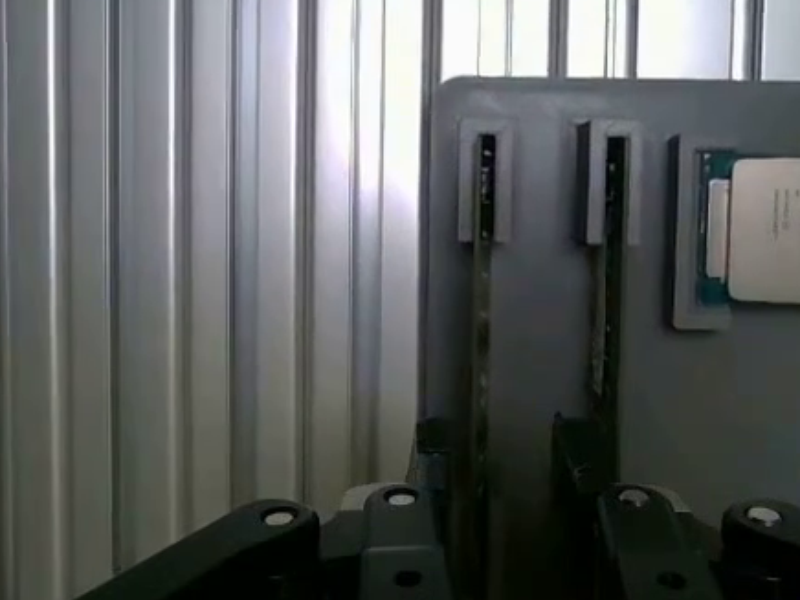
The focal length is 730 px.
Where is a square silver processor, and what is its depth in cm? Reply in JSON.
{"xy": [793, 219], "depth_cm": 20.7}
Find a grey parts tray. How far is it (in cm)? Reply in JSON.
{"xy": [797, 411], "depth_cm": 22.3}
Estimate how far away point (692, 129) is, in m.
0.219
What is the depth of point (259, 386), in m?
0.232
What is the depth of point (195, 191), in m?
0.230
